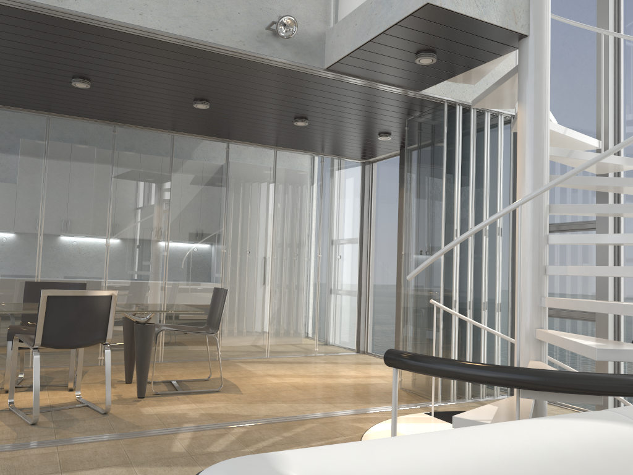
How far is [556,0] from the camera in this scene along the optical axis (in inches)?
203

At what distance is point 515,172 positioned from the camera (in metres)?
5.32

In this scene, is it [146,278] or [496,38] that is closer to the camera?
[496,38]

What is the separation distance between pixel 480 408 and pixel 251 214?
4.46 meters

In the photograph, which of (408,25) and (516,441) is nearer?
(516,441)

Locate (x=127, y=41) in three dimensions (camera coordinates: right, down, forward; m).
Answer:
(-1.35, -1.39, 3.89)

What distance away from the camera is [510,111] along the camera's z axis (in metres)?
5.25

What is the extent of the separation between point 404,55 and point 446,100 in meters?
1.08

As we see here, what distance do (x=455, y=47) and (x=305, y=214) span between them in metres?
3.77

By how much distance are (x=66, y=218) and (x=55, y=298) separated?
93.5 inches

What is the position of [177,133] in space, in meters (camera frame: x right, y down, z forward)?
(-1.64, -1.23, 6.50)

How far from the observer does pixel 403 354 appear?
2899mm

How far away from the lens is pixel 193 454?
326 centimetres

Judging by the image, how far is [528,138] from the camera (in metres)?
3.55

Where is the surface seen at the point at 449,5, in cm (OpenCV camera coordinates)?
(79, -139, 327)

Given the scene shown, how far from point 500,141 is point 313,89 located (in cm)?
187

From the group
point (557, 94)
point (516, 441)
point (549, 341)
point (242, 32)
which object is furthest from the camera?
point (557, 94)

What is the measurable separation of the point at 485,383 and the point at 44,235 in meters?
4.97

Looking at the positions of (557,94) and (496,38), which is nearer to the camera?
(496,38)

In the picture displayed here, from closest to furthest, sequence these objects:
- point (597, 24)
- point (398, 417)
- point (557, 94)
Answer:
point (398, 417)
point (597, 24)
point (557, 94)

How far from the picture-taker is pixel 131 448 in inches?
131

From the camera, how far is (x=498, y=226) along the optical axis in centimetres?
517

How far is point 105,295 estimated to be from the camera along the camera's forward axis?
403cm
